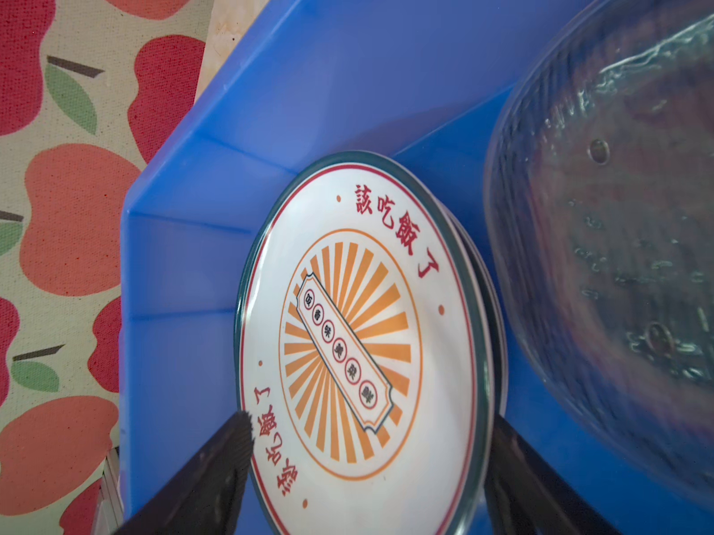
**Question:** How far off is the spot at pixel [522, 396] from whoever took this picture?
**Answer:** roughly 0.136 m

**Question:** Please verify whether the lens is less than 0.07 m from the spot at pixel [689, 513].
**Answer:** no

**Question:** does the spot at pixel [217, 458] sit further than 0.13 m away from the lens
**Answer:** no

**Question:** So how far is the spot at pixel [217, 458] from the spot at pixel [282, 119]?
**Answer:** roughly 0.121 m

